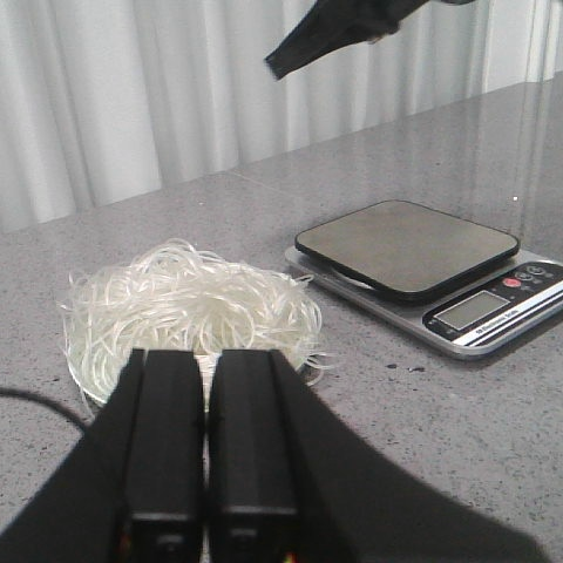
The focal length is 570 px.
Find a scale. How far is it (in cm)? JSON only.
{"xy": [468, 310], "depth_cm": 40.9}
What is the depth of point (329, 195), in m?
0.71
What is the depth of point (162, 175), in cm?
83.7
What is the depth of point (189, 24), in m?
0.78
